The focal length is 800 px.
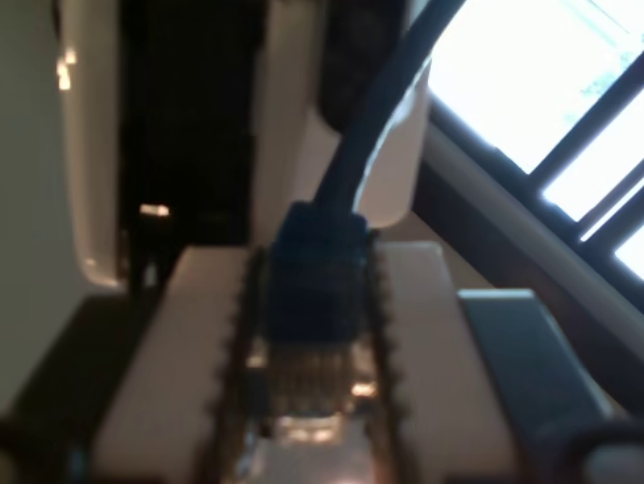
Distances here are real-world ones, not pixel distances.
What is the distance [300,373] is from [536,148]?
307.2cm

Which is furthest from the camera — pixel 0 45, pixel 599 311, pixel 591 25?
pixel 599 311

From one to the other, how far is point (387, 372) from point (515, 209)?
3144mm

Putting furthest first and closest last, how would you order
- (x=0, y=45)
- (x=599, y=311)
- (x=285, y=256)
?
(x=599, y=311) → (x=0, y=45) → (x=285, y=256)

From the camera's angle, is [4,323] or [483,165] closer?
[4,323]

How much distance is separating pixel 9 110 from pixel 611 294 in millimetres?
2236

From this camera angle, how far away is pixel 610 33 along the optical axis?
109.16 inches

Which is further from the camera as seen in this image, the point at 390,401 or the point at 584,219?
the point at 584,219

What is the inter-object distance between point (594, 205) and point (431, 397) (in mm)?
3088

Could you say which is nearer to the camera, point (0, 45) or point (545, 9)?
point (0, 45)

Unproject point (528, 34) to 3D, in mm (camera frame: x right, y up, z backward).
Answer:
(733, 732, -2886)

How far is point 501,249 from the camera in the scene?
316.6cm

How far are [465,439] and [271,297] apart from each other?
0.125ft

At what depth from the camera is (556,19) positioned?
9.284 ft

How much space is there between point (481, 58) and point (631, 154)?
64.0 cm

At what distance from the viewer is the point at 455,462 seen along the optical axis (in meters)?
0.07

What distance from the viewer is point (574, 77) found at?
2.87 meters

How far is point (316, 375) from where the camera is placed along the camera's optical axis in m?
0.10

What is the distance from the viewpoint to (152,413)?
0.248 ft

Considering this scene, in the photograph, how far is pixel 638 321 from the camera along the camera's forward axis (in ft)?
10.00

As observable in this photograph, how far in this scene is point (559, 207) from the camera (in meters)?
3.06

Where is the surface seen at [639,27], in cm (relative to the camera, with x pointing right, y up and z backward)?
(106.3, 71.7, -273.3)

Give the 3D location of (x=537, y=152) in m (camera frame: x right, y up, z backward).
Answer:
(0.812, 0.336, -3.038)
